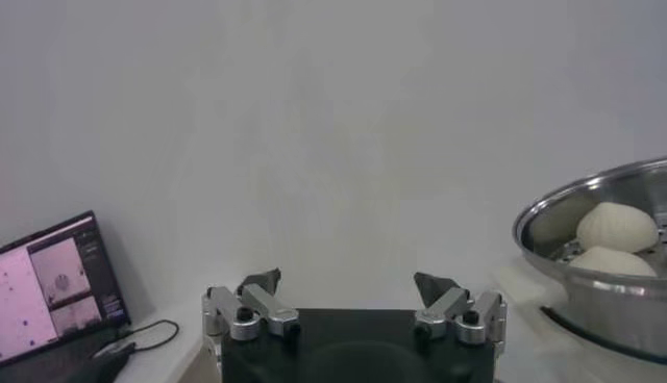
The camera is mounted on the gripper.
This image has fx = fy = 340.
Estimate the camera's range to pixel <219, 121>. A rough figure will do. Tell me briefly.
About 27 inches.
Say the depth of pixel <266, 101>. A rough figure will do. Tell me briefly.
Roughly 26 inches.
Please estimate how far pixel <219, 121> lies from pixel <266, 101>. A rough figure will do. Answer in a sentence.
My estimate is 4 inches.
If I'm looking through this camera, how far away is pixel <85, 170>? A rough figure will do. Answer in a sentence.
It's about 29 inches away.
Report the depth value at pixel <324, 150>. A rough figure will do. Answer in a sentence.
I'd estimate 26 inches.
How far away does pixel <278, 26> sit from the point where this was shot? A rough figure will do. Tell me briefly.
Around 25 inches.
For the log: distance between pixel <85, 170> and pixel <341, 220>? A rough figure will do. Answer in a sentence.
It's about 22 inches.
